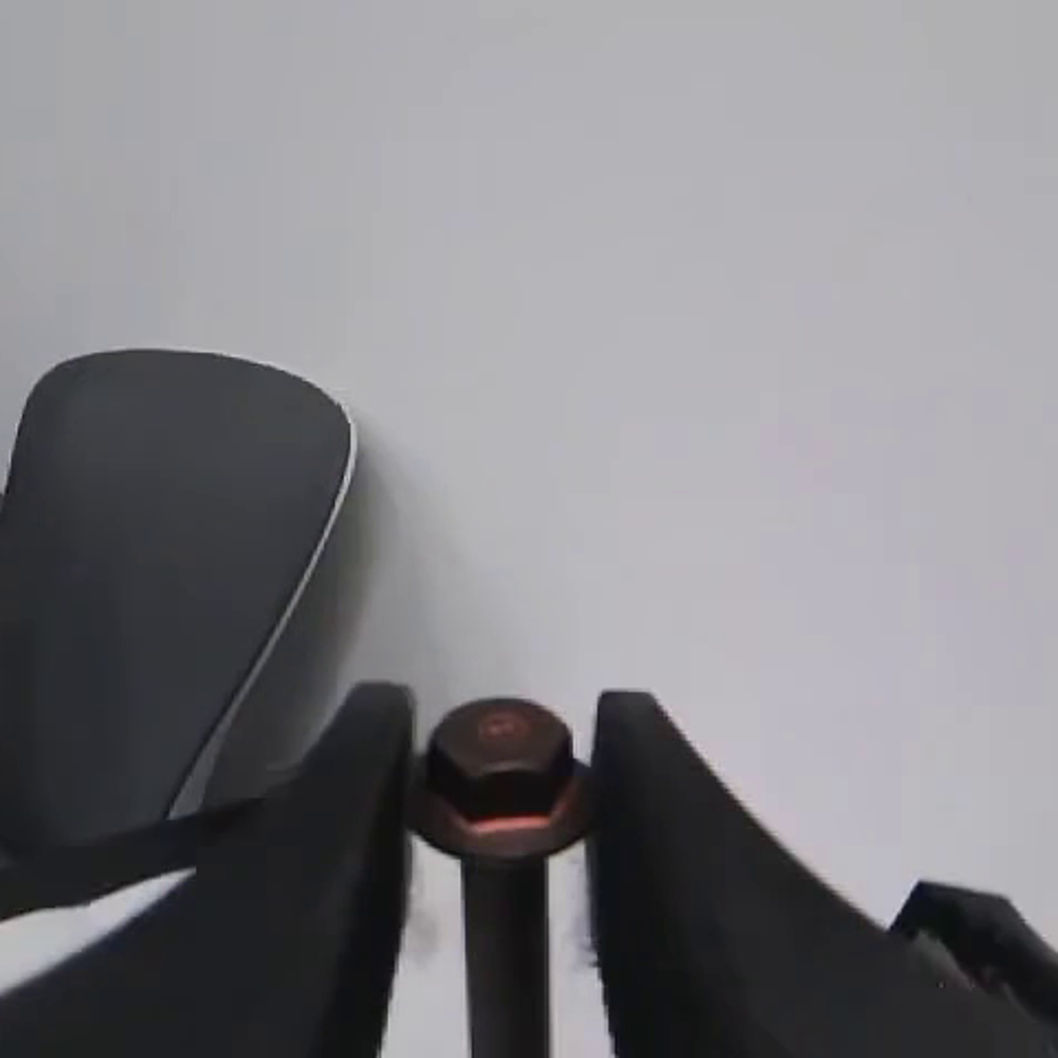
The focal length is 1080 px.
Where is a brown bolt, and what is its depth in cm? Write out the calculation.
Location: (501, 761)
Opposite edges: (426, 760), (574, 760)
Size in pixels = 574 − 426 = 148 px
True size ≈ 1.5 cm
Depth = focal length × true size / size in pixels = 1080 × 1.5 / 148 = 10.9 cm
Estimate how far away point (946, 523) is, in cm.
67.2
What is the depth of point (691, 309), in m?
0.775
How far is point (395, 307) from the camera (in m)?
0.952
